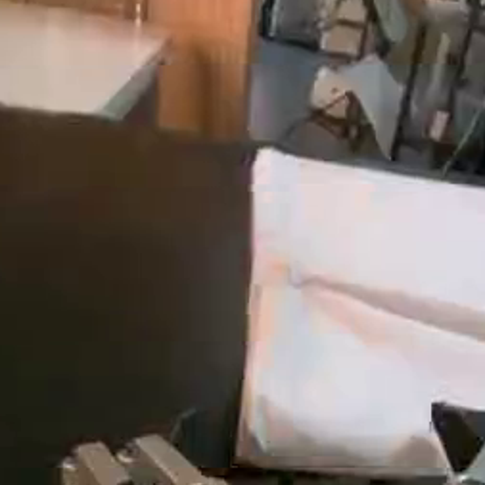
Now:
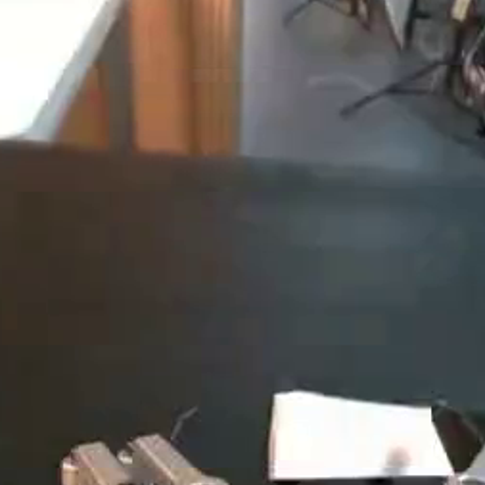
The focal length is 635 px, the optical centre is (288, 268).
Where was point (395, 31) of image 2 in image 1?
[382, 150]
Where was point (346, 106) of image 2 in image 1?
hidden
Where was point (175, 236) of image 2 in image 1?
[200, 172]
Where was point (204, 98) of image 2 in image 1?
hidden
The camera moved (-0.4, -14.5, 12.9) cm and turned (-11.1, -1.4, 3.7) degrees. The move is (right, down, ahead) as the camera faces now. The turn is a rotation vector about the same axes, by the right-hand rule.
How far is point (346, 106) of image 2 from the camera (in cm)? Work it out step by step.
In image 1: hidden, so can't triangulate
Depth ≈ 253.3 cm
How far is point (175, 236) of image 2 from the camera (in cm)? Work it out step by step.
In image 1: (200, 172)
Lens distortion: small
With the camera's turn undone = (200, 172) rotated by (11.1, 1.4, -3.7) degrees = (201, 47)
Shift in y = 47 - 236 = -189 px
Pixels from centre = 47 - 268 = -221 px
Depth = (focal length · move down - pixels from centre · move ahead) / shift = (635 · (-14.5) - (-221) · 12.9) / (-189) = (-9207.5 - (-2850.9)) / (-189) = -6356.6 / (-189) = 33.6 cm
